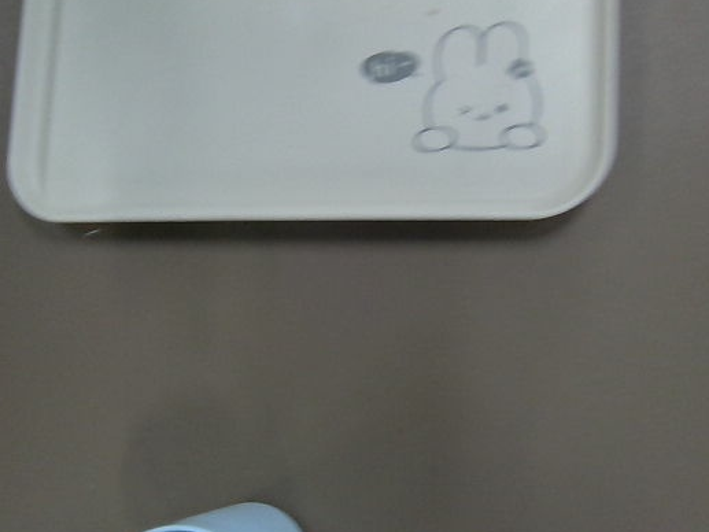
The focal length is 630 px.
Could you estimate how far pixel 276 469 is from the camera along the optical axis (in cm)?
30.8

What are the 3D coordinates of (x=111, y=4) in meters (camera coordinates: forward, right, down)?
(0.355, -0.135, -0.145)

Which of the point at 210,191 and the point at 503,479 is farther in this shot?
the point at 210,191

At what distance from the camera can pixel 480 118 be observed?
12.26 inches

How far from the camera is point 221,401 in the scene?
1.040ft

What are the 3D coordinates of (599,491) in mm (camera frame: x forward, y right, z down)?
(282, 110, 101)

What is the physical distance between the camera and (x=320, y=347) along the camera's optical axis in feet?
1.023

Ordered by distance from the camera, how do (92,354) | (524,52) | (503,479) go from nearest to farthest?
1. (503,479)
2. (524,52)
3. (92,354)

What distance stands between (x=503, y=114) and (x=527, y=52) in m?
0.032

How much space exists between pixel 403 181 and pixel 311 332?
87 mm

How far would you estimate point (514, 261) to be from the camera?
0.988 ft

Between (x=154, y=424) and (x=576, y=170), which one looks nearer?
(x=576, y=170)

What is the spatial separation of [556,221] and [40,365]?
0.906ft

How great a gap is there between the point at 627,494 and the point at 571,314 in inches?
3.25

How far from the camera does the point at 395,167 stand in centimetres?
31.5

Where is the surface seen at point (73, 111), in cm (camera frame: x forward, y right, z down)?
(35.1, -15.6, -8.5)

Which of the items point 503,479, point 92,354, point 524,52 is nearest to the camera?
point 503,479

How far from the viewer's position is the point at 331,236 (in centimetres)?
31.8

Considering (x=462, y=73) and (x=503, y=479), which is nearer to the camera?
(x=503, y=479)

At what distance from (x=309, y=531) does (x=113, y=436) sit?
0.371 feet

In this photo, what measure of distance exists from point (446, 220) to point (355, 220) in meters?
0.045

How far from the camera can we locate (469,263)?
0.999 ft

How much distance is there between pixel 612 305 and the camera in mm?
291
